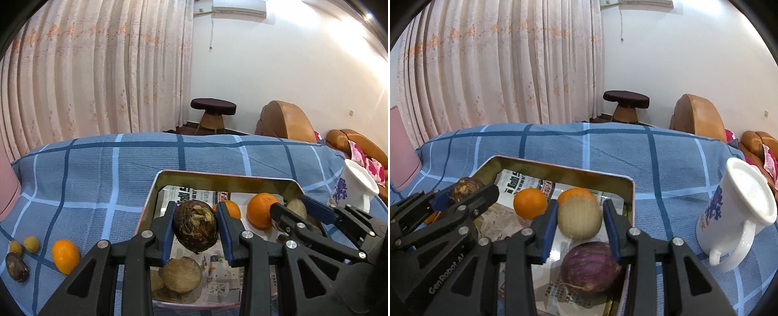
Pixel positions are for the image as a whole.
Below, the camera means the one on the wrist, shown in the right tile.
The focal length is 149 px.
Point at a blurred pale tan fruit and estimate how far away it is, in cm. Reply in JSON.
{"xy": [580, 219], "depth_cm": 9.6}
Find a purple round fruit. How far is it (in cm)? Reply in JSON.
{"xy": [590, 266], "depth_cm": 8.2}
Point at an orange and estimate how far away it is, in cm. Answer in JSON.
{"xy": [530, 203], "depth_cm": 15.4}
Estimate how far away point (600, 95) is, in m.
2.18
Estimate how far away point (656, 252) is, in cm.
6.2
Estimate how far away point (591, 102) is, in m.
2.07
